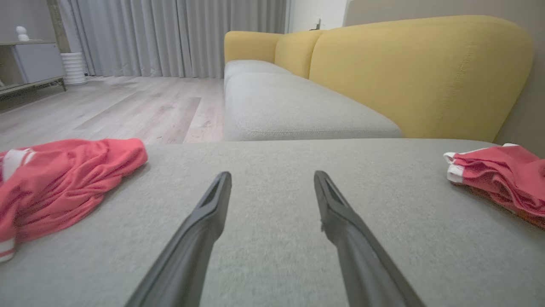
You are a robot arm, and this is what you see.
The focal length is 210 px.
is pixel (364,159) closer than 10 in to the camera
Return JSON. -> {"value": false}
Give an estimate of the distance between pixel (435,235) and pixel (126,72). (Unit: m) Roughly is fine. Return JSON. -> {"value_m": 4.08}
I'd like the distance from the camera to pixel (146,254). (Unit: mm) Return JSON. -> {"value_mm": 171}
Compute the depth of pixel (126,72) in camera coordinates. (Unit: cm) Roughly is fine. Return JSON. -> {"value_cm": 314}
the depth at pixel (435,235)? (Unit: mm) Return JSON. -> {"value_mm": 203}
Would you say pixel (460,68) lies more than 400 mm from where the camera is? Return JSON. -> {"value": true}
